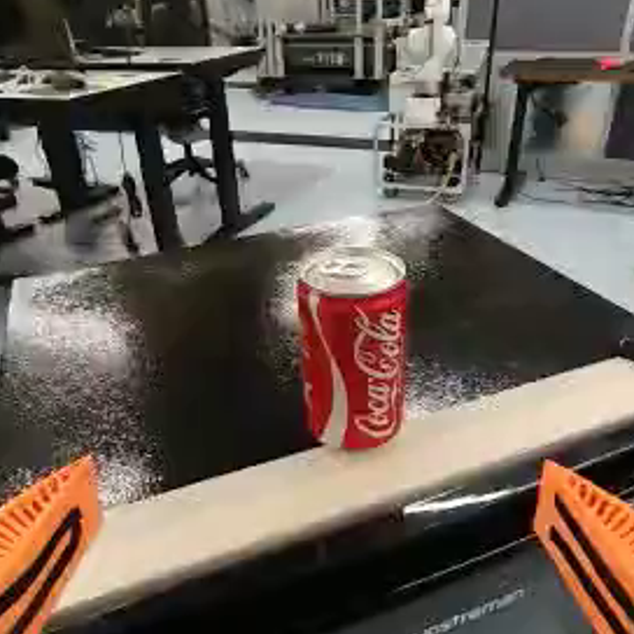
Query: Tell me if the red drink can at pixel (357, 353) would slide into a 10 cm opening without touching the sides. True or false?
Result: true
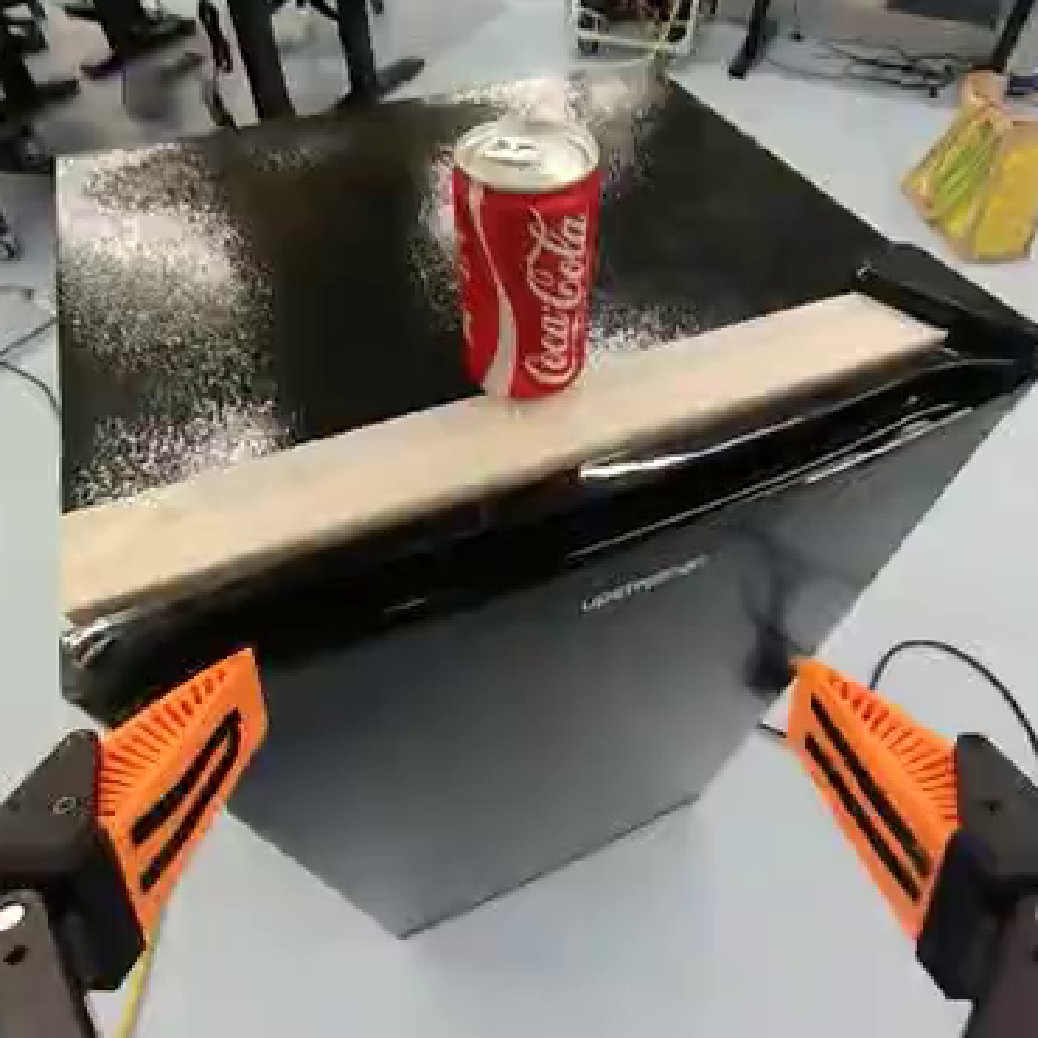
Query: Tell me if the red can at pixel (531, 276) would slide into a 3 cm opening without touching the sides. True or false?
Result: false
